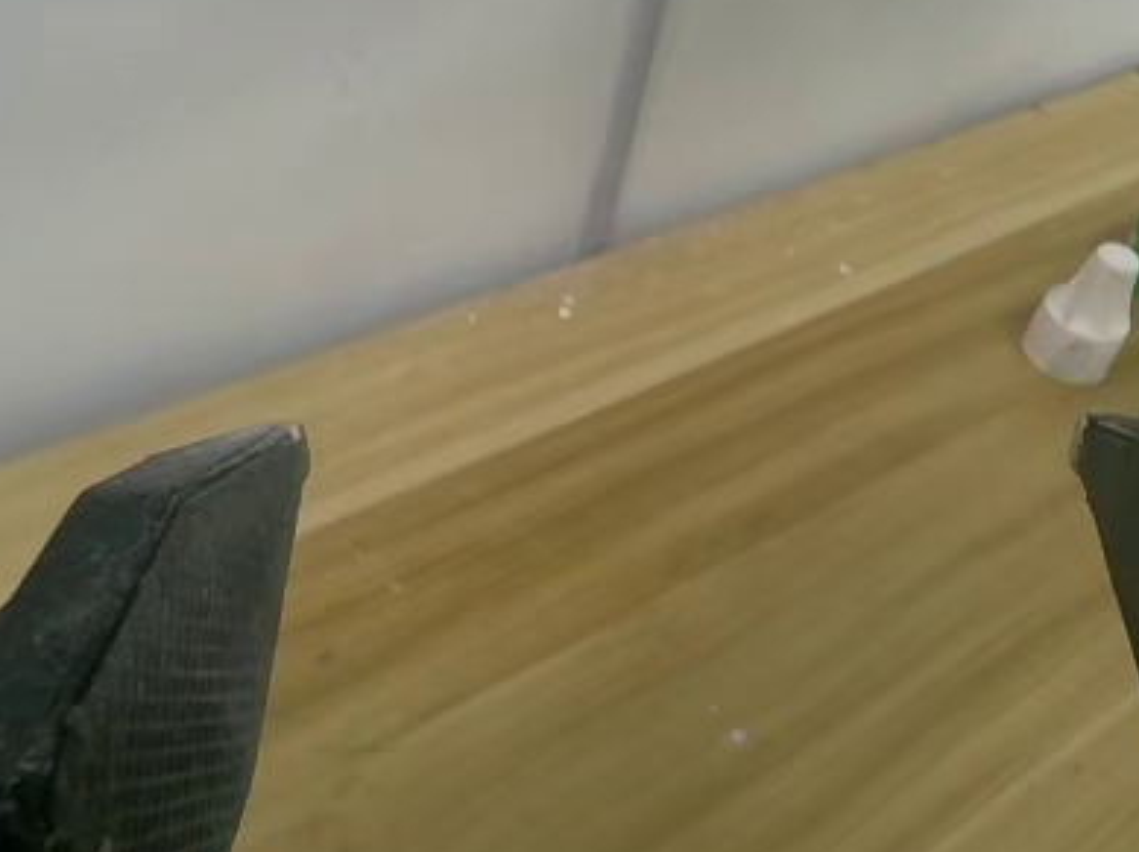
[request] What's the grasp width for the small white cap near 1084,320?
[reply] The real width of the small white cap near 1084,320 is roughly 2.5 cm.
[request] Longest side of the small white cap near 1084,320 — how long?
[reply] The estimated length of the small white cap near 1084,320 is 4.3 cm.
[request] Tell me the distance between the camera and the small white cap near 1084,320.
[reply] The camera is separated from the small white cap near 1084,320 by 34.6 cm.
